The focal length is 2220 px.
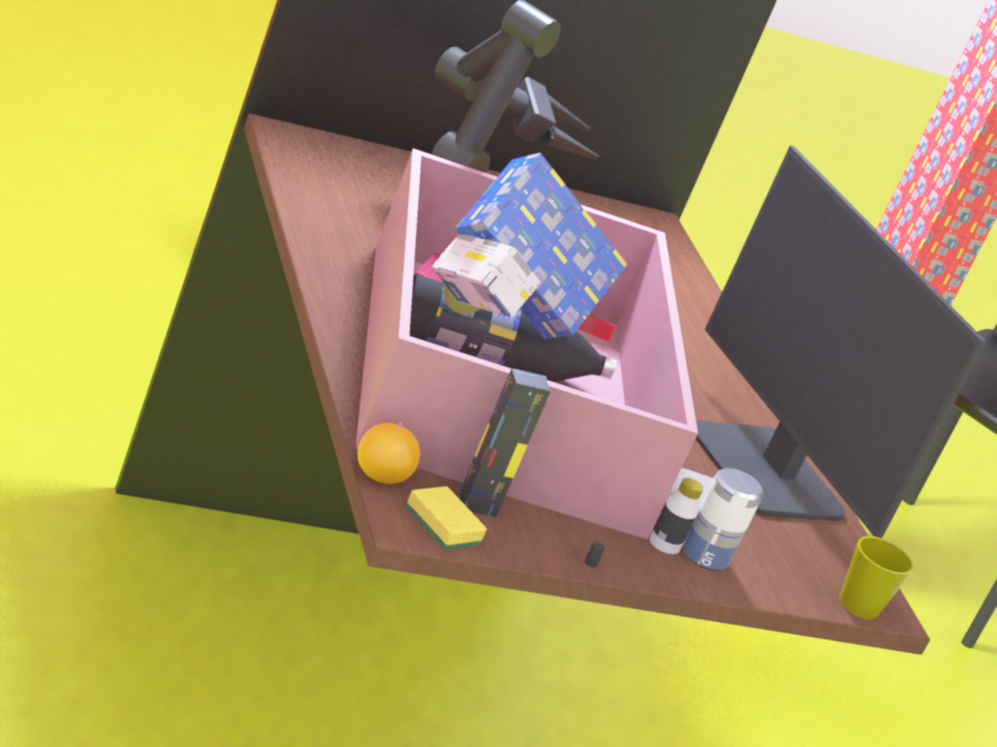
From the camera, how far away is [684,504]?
2.841 meters

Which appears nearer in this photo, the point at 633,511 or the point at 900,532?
the point at 633,511

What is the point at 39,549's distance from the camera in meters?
3.726

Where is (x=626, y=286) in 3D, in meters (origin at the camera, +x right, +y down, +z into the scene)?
(0.193, -0.132, 3.364)

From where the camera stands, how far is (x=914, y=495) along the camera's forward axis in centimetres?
501.4

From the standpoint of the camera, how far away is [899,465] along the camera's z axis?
2.911 meters

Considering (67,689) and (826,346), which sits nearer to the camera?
(826,346)

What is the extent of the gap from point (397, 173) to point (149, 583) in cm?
81.6

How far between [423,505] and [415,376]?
166 mm

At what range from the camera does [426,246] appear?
3.329 m

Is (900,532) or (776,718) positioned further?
(900,532)

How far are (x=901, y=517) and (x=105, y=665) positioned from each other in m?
2.097

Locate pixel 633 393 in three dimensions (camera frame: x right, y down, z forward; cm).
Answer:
(19.2, 2.9, 315.3)

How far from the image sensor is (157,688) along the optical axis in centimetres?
352.3

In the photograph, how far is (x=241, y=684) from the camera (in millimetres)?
3608

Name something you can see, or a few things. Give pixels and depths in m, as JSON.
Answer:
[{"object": "cap", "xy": [595, 554], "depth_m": 2.767}, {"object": "sponge", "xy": [445, 518], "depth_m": 2.701}]

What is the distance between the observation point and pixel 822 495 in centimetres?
314.7

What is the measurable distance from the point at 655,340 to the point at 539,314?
19.2cm
